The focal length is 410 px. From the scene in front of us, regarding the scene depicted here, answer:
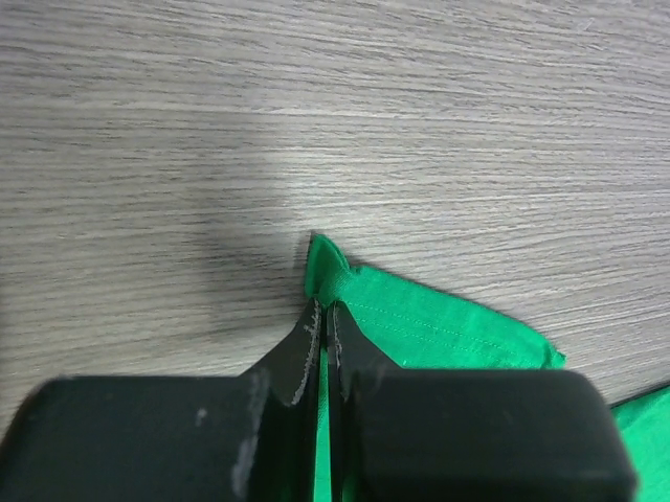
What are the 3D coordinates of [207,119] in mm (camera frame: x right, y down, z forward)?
(-38, -40, 121)

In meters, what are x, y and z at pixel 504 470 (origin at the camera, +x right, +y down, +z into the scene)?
(0.012, 0.016, 0.029)

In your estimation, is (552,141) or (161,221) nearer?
(161,221)

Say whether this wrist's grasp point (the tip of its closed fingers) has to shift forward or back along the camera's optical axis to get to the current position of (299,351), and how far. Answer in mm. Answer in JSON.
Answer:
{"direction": "back", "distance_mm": 58}

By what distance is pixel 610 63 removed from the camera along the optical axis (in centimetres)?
17.0

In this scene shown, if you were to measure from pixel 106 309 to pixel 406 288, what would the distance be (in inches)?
4.15

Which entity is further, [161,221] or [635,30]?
[635,30]

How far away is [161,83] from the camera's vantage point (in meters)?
0.114

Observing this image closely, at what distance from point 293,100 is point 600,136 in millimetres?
140

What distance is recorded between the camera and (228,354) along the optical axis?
0.146 m

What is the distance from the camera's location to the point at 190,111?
0.119 meters

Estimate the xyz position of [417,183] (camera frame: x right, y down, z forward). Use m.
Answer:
(0.030, -0.026, 0.153)

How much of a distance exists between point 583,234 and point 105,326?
0.205 meters

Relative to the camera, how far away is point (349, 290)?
153 millimetres

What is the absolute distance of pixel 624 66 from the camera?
17.3cm

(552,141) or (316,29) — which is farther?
(552,141)

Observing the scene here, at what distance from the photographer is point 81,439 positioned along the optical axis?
3.0 centimetres

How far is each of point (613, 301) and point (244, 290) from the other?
0.198m

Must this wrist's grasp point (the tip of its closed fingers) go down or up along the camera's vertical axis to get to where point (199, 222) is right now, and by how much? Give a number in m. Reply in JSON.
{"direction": "up", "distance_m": 0.028}

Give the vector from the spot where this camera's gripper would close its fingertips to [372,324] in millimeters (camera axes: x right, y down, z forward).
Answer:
(18, 10, 12)

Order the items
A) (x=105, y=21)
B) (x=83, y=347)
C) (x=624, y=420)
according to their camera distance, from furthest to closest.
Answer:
(x=624, y=420), (x=83, y=347), (x=105, y=21)

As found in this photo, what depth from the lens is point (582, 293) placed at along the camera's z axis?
0.208 meters

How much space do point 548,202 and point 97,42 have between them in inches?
6.91

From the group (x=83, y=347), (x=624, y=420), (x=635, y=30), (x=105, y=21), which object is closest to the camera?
(x=105, y=21)

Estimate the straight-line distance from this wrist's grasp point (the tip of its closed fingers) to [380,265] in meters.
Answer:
0.026

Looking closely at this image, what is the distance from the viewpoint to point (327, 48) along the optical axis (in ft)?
0.417

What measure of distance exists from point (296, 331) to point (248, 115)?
6.7cm
